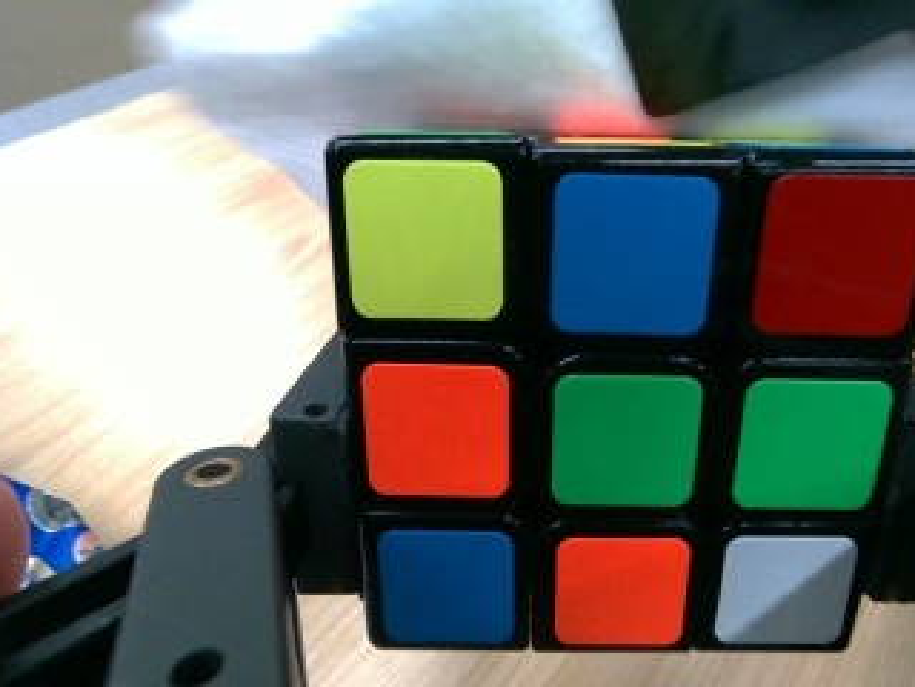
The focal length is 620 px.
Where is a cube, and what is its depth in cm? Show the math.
Pixel: (636, 387)
Edge pixels: (350, 390), (904, 390)
Span in the image = 904 − 350 = 554 px
True span ≈ 6.2 cm
Depth = focal length × true span ÷ span in the image = 620 × 6.2 ÷ 554 = 6.9 cm
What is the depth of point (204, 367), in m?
0.240
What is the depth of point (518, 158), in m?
0.063
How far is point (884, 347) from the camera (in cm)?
6.7
